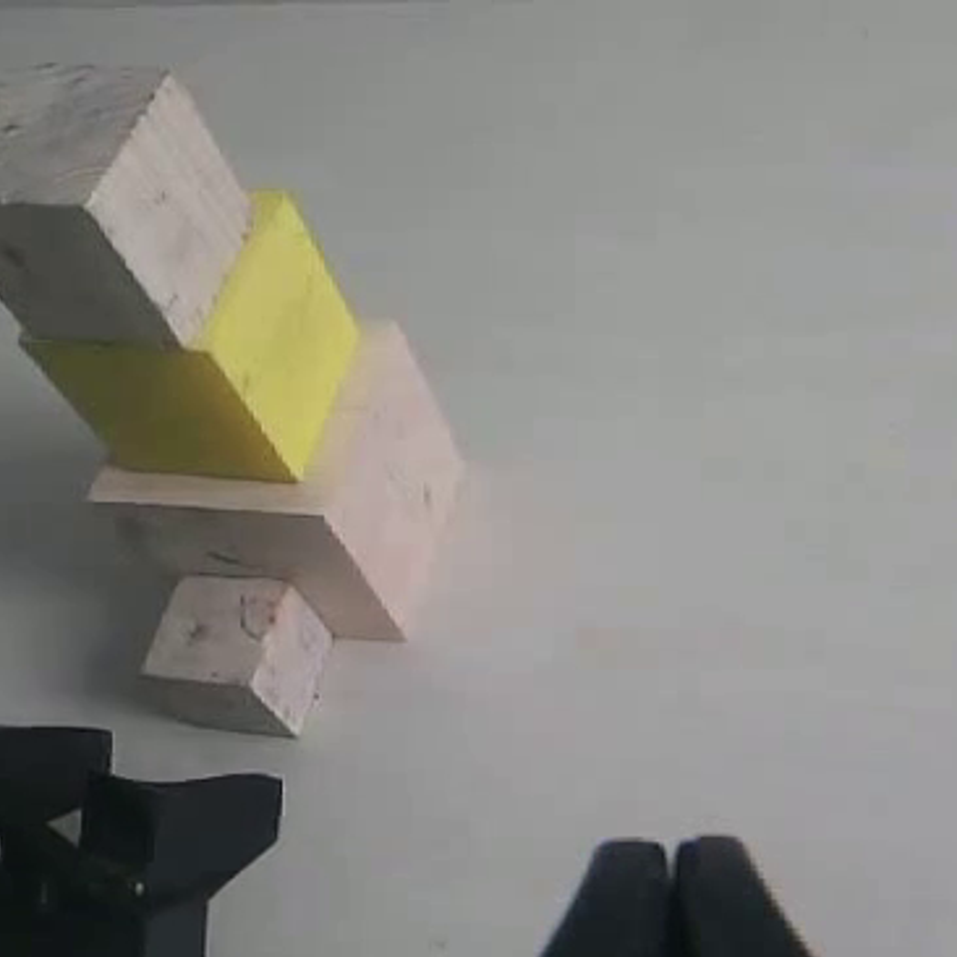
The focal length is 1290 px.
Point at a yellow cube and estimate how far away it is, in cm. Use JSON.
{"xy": [226, 406], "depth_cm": 35.9}
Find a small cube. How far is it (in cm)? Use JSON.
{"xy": [236, 654], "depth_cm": 41.4}
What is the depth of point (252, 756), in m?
0.437
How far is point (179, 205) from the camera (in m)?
0.329
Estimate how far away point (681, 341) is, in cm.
50.0
